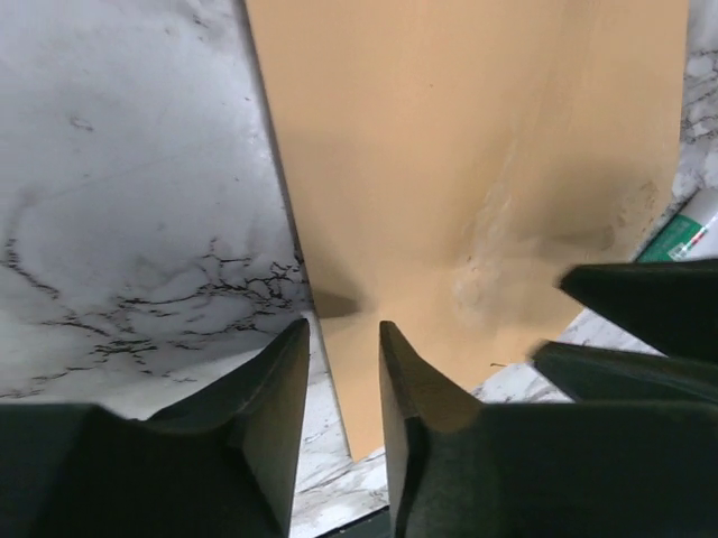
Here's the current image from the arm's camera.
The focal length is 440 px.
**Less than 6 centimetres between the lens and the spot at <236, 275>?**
No

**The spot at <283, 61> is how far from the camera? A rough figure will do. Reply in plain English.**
Estimated at 9 centimetres.

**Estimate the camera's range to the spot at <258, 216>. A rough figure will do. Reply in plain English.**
It's roughly 12 centimetres from the lens.

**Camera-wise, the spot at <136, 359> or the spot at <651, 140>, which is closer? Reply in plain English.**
The spot at <136, 359> sits closer.

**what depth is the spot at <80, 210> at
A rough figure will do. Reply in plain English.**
Close to 9 centimetres.

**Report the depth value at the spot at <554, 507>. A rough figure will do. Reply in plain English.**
Close to 3 centimetres.

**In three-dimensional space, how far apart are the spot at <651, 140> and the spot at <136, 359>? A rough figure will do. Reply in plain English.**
My estimate is 22 centimetres.

